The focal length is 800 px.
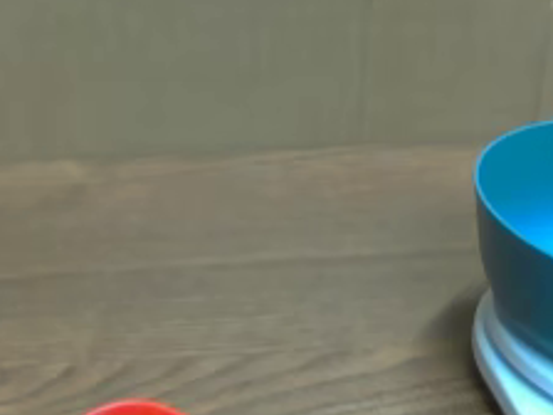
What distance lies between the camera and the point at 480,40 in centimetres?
63.0

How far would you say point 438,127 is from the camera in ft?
2.160

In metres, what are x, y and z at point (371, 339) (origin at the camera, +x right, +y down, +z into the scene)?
(0.050, 0.070, 0.434)

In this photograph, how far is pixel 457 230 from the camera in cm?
53.3

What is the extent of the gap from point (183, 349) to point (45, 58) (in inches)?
10.86

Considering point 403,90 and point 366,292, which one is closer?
point 366,292

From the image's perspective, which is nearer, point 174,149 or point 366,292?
point 366,292

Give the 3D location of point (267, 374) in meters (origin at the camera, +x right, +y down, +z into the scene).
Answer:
(-0.005, 0.084, 0.408)

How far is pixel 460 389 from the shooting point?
40.4 cm

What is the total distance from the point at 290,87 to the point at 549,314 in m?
0.328

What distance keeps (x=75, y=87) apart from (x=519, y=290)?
14.85 inches

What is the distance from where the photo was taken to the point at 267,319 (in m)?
0.447

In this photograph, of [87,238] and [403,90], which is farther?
[403,90]

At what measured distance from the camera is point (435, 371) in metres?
0.414

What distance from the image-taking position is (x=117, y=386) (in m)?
0.397

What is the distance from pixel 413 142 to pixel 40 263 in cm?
31.5

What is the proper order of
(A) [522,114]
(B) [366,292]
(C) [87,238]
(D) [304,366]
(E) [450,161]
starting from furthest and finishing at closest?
(A) [522,114] → (E) [450,161] → (C) [87,238] → (B) [366,292] → (D) [304,366]

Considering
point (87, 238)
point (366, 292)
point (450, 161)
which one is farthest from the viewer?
point (450, 161)

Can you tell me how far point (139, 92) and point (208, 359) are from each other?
0.264 metres

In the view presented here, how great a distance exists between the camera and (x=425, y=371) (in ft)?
1.357

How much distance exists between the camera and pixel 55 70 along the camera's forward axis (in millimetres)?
591

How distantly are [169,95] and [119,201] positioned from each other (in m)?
0.102

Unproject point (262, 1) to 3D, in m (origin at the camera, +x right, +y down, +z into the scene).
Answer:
(-0.011, -0.152, 0.590)
